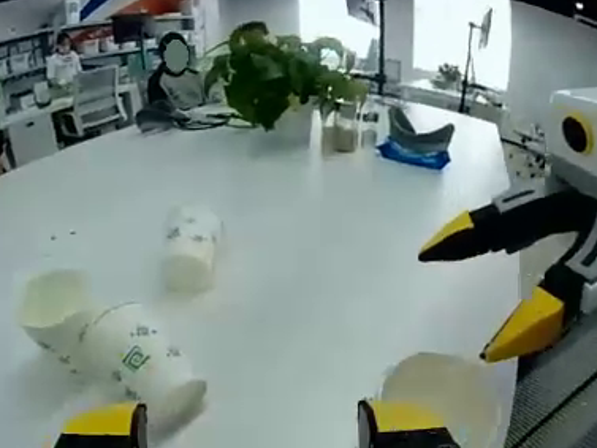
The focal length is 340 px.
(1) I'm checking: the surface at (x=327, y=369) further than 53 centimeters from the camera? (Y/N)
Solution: N.
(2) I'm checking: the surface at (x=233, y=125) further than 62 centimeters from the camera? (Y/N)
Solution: Y.
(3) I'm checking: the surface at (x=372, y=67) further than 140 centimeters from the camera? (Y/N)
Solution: Y.
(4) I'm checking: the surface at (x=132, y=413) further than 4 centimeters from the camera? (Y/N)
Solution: Y.
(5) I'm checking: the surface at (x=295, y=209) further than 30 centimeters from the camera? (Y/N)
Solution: Y.
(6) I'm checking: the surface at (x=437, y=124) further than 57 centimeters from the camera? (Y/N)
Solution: Y.
